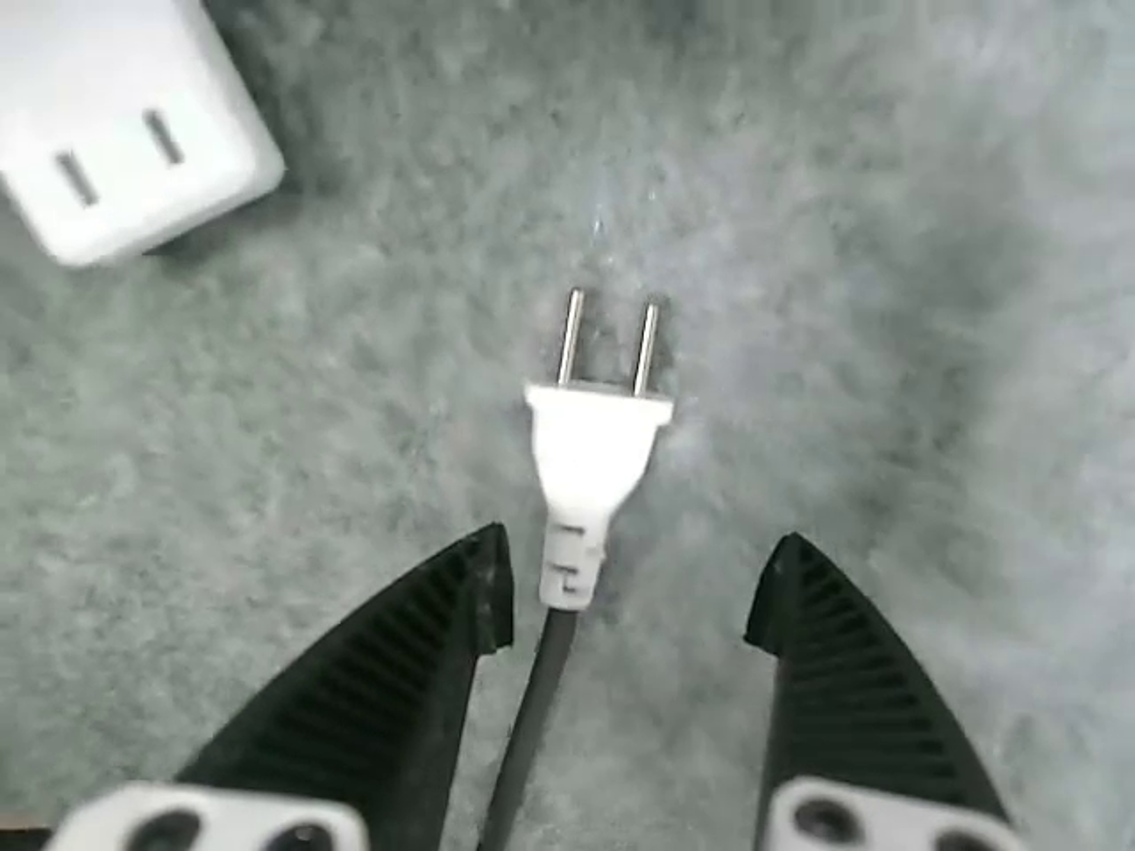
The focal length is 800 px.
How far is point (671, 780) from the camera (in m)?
0.172
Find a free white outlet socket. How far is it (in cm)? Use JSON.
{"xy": [125, 144], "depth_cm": 10.9}
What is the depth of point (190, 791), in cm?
7.4
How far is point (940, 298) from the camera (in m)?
0.150
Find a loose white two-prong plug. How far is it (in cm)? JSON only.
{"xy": [591, 449], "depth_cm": 14.0}
